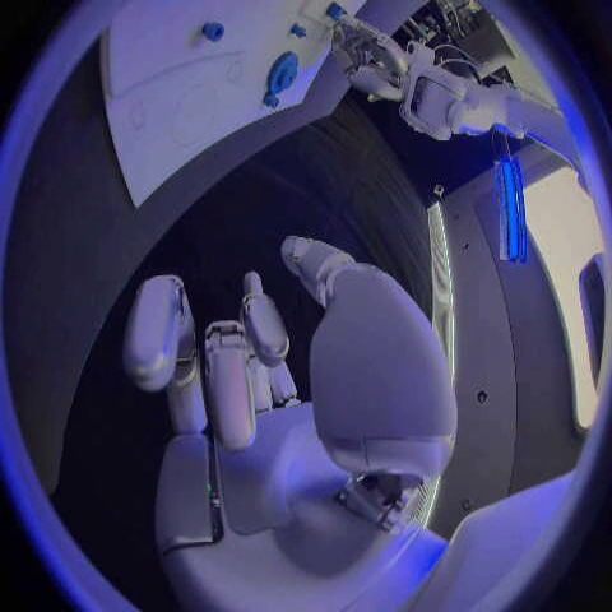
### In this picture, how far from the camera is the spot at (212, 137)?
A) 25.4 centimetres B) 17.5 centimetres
B

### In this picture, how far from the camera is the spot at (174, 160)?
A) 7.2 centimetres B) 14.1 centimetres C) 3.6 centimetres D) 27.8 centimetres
B

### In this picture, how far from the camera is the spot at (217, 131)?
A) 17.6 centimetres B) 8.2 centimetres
A

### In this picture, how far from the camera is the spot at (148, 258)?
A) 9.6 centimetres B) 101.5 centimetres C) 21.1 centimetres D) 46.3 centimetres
C

